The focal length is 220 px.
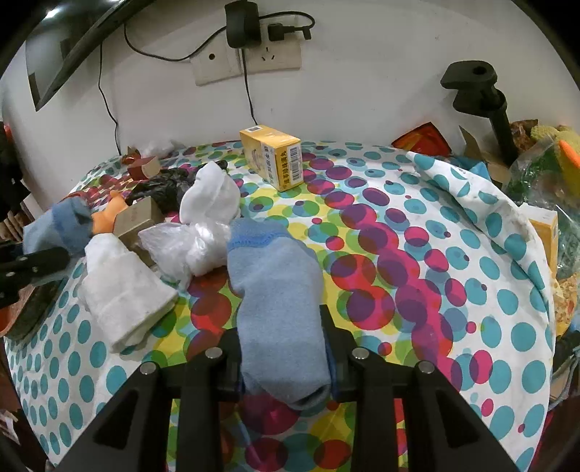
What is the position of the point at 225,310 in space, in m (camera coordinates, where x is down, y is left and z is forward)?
(0.040, 0.040, 0.142)

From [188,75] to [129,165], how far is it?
0.254m

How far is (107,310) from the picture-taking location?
10.2 cm

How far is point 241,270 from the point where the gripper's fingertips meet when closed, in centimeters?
4.2

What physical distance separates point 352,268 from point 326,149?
0.656ft

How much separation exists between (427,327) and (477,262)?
0.281 feet

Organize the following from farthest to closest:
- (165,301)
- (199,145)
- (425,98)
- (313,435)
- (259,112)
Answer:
(199,145) > (259,112) > (425,98) > (165,301) > (313,435)

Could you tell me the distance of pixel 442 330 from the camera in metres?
0.110

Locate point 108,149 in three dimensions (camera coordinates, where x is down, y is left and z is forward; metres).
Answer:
(-0.264, 0.462, 0.400)

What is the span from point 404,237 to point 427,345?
0.090m

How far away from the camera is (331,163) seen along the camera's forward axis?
253 mm

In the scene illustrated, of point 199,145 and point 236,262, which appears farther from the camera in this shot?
point 199,145

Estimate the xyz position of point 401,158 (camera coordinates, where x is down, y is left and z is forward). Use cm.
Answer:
(-12.4, -15.6, 25.3)

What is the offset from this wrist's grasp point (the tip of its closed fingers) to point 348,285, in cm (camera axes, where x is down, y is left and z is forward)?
(-1.3, -4.1, 1.5)

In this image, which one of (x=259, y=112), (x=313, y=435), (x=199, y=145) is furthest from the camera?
(x=199, y=145)

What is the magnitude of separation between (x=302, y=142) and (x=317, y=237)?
7.84 inches

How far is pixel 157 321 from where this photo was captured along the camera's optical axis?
0.458 feet

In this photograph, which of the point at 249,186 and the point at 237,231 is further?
the point at 249,186

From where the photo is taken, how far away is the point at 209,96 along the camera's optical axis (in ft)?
0.927

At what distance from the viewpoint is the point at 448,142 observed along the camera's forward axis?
24.0 cm

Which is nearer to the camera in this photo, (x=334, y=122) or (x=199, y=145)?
(x=334, y=122)

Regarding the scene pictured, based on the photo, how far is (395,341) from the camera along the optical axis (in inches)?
4.46

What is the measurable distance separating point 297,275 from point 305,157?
216mm

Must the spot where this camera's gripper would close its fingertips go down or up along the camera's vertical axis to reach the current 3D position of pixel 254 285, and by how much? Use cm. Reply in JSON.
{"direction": "up", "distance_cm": 2.1}

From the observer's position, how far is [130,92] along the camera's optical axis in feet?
0.909

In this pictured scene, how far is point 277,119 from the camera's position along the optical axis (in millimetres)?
297

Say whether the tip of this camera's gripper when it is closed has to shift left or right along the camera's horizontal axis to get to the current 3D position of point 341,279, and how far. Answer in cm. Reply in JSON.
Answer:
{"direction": "right", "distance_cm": 3.7}
